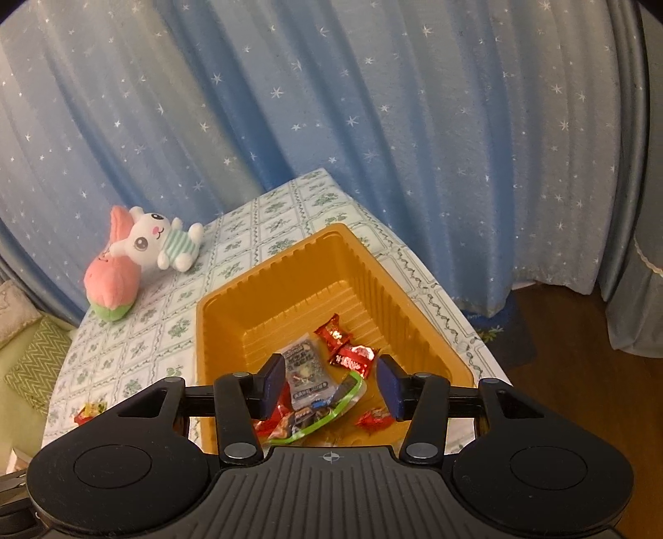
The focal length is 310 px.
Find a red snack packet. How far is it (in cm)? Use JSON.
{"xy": [355, 358], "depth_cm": 28.8}
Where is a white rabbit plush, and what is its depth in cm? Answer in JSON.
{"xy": [157, 240], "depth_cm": 53.6}
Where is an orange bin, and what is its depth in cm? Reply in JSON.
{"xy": [327, 274], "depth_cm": 38.9}
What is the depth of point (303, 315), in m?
0.38
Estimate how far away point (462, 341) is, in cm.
26.8
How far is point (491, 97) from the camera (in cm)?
58.1
